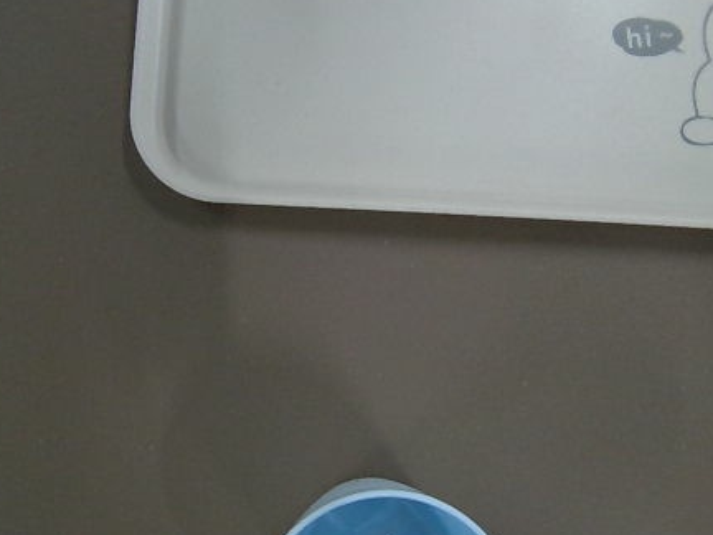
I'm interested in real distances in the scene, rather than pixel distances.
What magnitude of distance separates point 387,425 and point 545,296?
0.265ft

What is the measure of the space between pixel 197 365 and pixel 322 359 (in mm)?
49

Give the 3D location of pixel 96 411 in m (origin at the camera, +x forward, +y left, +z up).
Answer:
(0.292, 0.100, -0.056)

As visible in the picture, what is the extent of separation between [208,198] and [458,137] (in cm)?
10.2

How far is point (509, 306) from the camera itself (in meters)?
0.302

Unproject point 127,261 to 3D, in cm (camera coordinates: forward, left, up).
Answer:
(29.8, 9.0, 0.2)

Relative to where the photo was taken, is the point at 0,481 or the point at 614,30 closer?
the point at 0,481

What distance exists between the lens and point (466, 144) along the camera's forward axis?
1.009 feet

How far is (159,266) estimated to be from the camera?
299mm

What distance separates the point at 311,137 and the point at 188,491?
146mm

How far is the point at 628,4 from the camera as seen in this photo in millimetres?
316

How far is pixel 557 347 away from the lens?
0.988 feet

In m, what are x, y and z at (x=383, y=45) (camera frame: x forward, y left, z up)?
(0.311, -0.011, 0.089)

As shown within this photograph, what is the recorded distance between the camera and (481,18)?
1.028 ft

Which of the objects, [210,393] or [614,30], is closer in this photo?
[210,393]

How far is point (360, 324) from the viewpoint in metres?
0.299

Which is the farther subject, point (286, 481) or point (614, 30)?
point (614, 30)

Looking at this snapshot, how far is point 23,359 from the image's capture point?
29.3 cm

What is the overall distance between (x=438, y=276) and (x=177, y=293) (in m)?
0.103

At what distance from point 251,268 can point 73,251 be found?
0.230ft

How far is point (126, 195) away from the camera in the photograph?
30.1 centimetres
